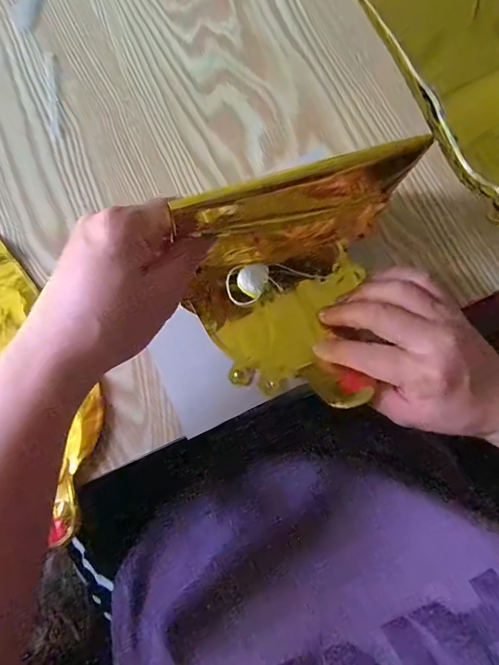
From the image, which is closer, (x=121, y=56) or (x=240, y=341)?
(x=240, y=341)

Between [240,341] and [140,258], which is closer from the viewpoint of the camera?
[140,258]

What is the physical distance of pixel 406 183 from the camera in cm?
34.7

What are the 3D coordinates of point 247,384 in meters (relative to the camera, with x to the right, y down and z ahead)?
(-0.002, 0.038, 0.316)

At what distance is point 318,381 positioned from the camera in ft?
1.021

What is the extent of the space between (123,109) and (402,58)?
24.4cm

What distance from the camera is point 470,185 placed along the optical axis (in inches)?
13.78

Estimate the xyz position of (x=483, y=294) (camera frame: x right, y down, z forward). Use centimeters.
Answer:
(17.9, -2.9, 33.7)

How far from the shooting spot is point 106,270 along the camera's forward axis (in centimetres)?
20.3

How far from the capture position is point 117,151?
1.123 ft

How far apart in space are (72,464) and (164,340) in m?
0.105

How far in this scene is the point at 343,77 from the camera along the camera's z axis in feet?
1.190

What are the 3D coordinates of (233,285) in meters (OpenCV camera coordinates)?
(-0.013, -0.036, 0.328)

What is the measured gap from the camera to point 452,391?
0.879 feet

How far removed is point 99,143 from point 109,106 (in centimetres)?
3.4

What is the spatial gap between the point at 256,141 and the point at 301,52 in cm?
9.5

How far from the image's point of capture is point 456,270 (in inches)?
13.52

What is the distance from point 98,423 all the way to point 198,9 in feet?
1.183

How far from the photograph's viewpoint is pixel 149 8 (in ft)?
1.191

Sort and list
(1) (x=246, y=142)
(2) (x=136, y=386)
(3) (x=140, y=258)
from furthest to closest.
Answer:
1. (1) (x=246, y=142)
2. (2) (x=136, y=386)
3. (3) (x=140, y=258)

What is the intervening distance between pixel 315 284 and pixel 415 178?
4.81 inches

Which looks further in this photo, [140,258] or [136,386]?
[136,386]

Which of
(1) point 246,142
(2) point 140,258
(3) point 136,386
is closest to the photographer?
(2) point 140,258
